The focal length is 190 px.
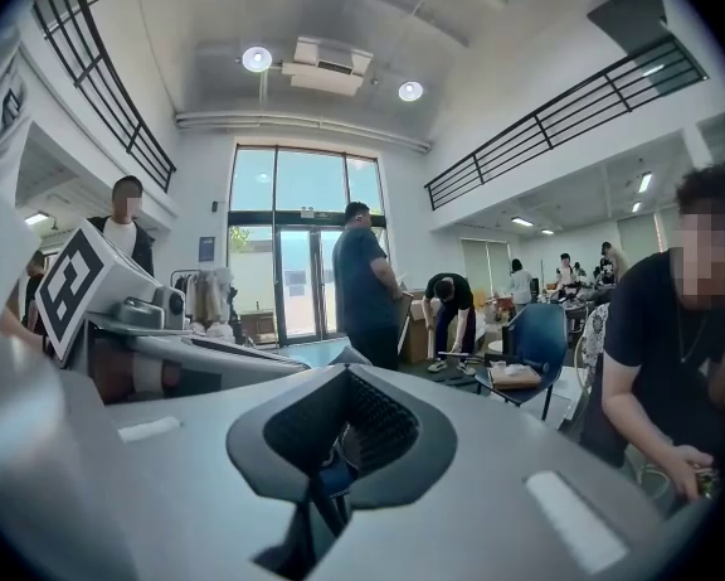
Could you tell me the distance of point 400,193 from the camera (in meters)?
4.157

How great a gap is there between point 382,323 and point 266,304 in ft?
9.205

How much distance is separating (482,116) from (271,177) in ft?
14.918

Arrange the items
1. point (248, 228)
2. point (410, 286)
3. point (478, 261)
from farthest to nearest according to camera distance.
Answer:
point (478, 261)
point (410, 286)
point (248, 228)

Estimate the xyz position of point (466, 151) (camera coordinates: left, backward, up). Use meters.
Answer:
(-2.248, -3.157, 2.866)

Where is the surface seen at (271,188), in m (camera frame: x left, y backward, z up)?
(1.873, -3.329, 2.079)

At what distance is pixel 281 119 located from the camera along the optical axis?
110.13 inches

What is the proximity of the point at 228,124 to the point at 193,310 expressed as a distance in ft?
11.910

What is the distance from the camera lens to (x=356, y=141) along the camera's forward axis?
3.740 metres

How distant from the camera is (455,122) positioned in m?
3.135

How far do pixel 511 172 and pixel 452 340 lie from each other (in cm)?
294.1

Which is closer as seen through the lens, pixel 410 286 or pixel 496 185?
pixel 496 185

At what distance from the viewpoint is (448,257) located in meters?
4.658

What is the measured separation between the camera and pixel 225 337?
1886 millimetres

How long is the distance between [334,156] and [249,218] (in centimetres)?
246.8

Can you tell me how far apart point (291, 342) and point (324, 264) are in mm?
1662

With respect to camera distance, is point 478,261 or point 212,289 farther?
point 478,261

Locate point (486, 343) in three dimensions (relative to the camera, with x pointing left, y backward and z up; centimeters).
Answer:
(-171.6, -238.2, -75.5)

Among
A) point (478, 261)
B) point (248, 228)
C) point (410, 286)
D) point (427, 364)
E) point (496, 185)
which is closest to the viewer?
point (427, 364)

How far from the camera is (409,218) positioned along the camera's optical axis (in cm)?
422.2

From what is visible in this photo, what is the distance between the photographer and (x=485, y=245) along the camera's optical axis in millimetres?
5512

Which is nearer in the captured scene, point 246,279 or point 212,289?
point 212,289

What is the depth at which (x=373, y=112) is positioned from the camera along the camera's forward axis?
363.9 cm
